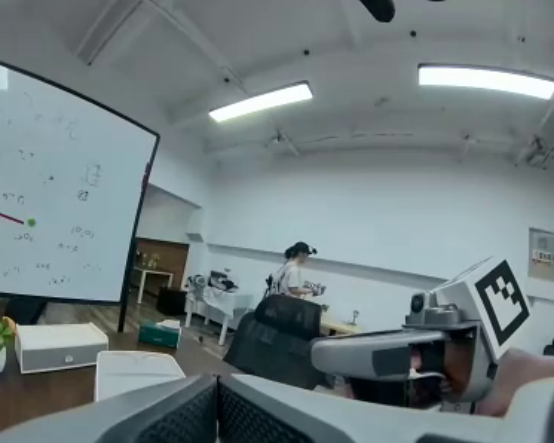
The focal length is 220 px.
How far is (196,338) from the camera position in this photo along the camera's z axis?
2.74 meters

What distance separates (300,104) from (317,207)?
1.39 meters

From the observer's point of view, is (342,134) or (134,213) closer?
(134,213)

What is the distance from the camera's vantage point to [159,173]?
3.20m

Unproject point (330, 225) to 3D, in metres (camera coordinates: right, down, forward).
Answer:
(0.725, 0.042, 3.160)

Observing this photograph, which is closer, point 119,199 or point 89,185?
point 89,185

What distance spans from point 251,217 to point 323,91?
205.9 centimetres

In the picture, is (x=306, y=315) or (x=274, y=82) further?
(x=274, y=82)

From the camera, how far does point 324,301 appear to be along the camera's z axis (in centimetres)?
292.8

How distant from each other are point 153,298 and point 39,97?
13.802 ft

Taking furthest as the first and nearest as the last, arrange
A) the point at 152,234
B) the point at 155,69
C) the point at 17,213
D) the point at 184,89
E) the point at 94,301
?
the point at 152,234 → the point at 184,89 → the point at 155,69 → the point at 94,301 → the point at 17,213

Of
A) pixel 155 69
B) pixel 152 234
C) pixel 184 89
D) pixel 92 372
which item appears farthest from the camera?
pixel 152 234

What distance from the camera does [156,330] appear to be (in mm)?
675

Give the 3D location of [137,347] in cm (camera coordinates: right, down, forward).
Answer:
(-46.9, 43.2, 59.0)

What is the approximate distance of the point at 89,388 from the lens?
29.8 cm

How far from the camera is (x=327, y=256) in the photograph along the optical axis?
3.04 metres

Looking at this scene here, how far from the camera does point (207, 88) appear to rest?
2888 mm

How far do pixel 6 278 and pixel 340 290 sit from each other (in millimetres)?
3151

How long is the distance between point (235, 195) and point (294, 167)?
1115 millimetres

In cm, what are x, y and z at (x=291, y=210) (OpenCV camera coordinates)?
(22.1, -16.6, 345.4)

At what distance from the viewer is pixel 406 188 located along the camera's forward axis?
2.91m

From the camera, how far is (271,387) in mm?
79

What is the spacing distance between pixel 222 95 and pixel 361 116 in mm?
1838
